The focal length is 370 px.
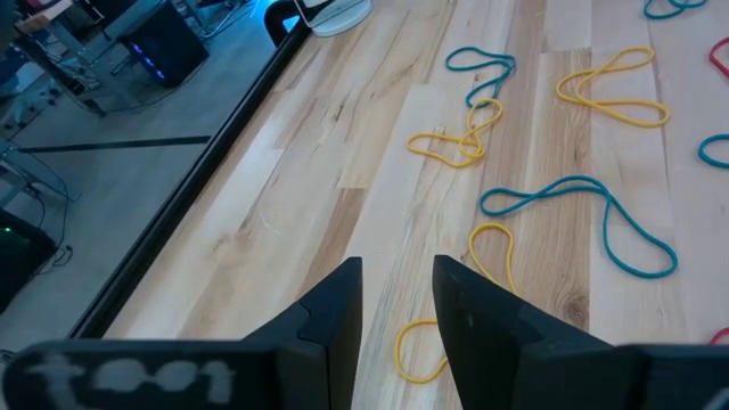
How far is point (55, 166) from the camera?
294.9 centimetres

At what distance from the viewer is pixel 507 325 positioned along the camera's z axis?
0.07 m

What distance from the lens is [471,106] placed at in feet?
1.18

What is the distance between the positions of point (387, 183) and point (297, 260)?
0.345 ft

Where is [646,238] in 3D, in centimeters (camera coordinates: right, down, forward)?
(17.4, 1.8, 22.7)

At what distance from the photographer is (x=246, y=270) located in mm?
337

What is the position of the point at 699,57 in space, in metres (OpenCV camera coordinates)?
(0.267, -0.122, 0.294)

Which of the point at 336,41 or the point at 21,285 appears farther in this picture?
the point at 21,285

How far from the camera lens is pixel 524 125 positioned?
319mm

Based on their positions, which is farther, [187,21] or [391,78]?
[187,21]

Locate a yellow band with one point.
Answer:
[512,265]

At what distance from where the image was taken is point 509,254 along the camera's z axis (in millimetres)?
253

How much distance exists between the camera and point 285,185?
392 millimetres

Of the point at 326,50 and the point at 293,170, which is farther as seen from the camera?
the point at 326,50

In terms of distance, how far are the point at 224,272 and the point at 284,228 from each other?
0.07 m

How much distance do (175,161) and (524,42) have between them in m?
2.31

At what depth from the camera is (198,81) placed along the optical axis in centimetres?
290.3

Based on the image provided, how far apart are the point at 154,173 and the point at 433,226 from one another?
241.8cm
